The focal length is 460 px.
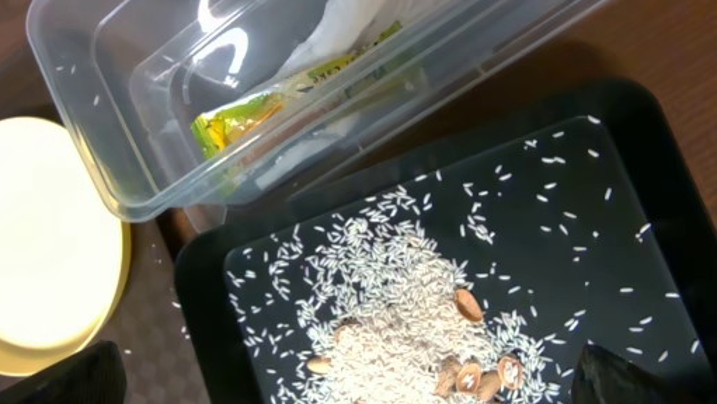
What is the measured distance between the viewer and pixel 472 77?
267 millimetres

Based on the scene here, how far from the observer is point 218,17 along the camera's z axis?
0.304 m

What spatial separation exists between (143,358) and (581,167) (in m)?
0.305

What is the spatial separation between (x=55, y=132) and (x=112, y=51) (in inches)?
3.90

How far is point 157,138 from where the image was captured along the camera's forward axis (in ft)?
1.020

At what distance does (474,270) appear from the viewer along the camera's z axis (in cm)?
26.1

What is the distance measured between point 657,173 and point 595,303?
0.074 metres

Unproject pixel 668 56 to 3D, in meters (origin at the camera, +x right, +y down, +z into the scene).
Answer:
(0.166, -0.078, 0.250)

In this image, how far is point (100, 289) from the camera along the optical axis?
1.038 ft

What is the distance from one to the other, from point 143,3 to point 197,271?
0.520 ft

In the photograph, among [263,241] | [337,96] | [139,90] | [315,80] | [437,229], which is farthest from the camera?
[139,90]

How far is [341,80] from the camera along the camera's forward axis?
18.0 cm

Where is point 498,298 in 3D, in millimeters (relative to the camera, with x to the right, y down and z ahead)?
(79, 54, 257)

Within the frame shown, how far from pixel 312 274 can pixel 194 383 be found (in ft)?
0.372

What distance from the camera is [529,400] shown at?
250 millimetres

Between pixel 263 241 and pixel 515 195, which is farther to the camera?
pixel 263 241

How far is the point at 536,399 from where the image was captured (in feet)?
0.817

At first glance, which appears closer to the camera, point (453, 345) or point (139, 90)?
point (453, 345)

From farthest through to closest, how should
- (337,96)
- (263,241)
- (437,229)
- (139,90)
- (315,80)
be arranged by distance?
(139,90) > (263,241) > (437,229) > (315,80) > (337,96)

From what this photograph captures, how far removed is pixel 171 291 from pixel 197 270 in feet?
0.141

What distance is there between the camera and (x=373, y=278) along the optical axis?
0.275m

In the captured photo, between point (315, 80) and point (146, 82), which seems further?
point (146, 82)

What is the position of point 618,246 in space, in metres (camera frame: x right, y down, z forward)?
(0.138, 0.024, 0.245)
